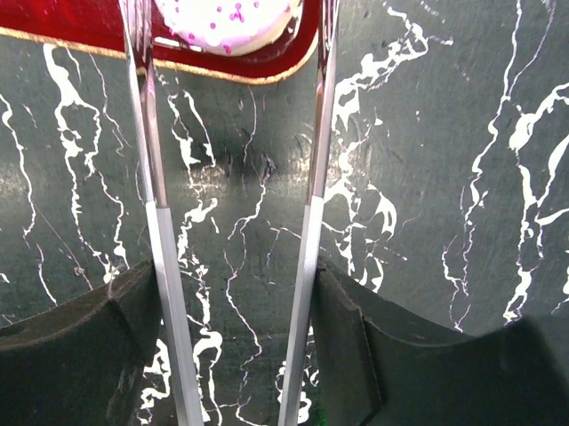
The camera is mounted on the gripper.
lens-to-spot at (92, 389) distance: 7.5 cm
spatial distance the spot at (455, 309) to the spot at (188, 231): 19.5 cm
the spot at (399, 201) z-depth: 24.3 cm
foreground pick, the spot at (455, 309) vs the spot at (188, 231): the spot at (188, 231)
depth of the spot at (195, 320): 26.5 cm
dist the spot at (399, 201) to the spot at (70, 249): 20.9 cm
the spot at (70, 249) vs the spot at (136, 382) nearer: the spot at (136, 382)
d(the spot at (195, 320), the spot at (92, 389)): 19.5 cm
